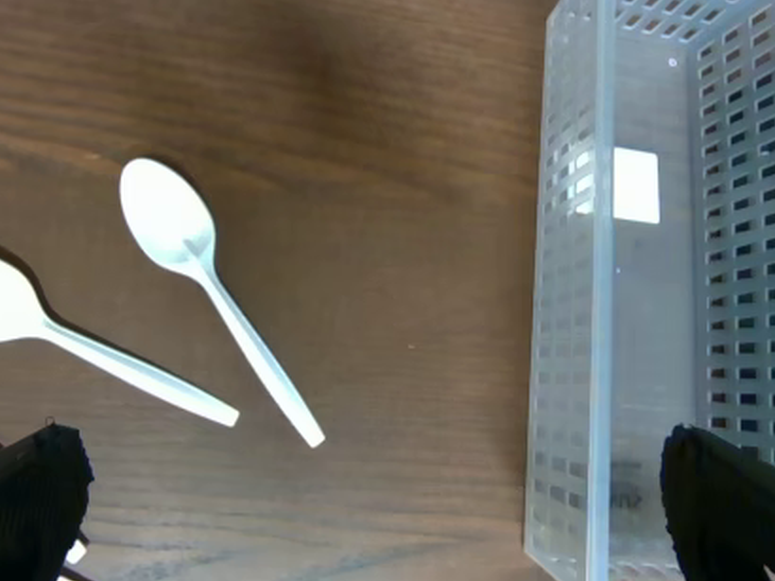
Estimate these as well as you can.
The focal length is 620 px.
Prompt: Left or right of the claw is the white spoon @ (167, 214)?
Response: left

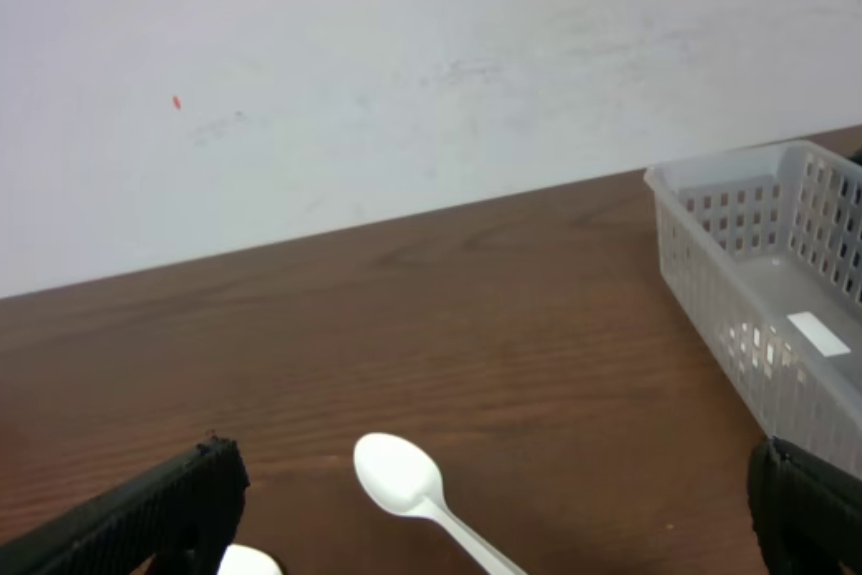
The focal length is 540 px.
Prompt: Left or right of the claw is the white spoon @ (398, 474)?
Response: left

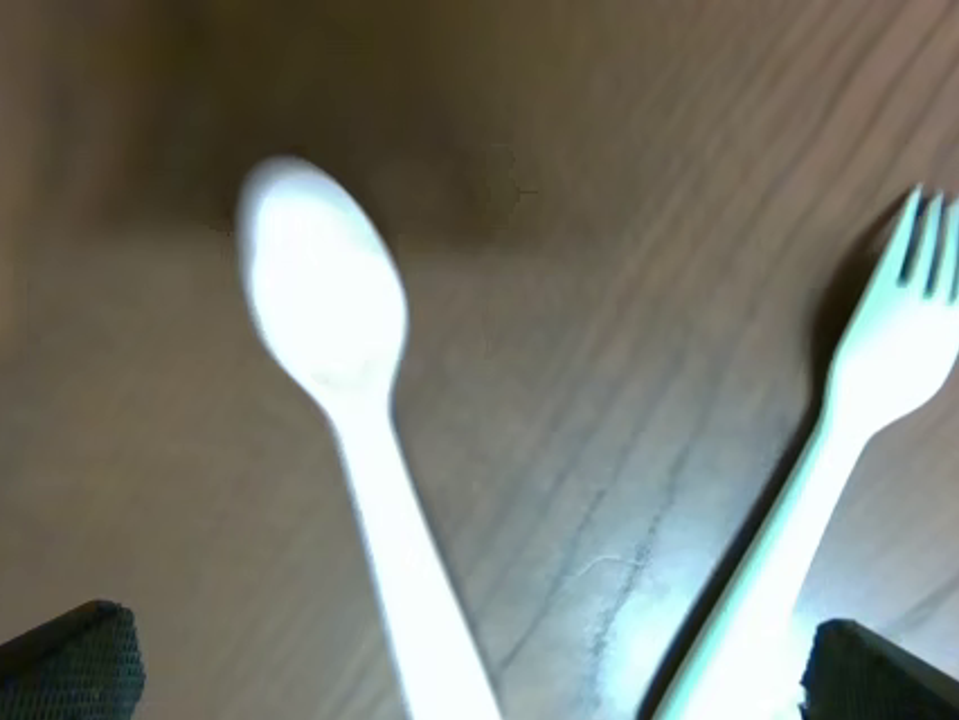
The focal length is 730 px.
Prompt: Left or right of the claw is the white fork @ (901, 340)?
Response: right

